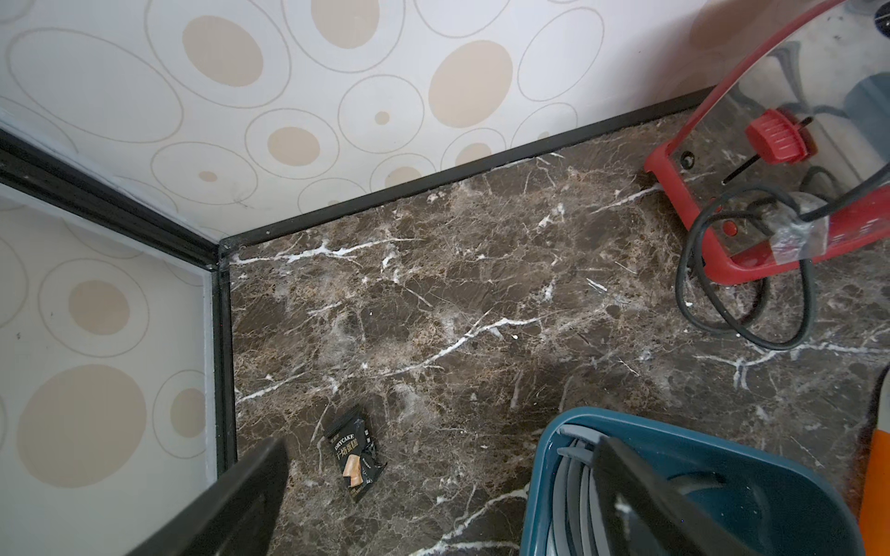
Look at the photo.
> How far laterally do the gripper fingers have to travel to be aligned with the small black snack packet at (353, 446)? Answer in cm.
That's 9.6 cm to the left.
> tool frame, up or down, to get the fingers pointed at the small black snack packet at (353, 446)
Move the gripper down.
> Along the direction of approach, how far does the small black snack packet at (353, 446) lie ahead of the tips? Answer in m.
0.163 m in the pointing direction.
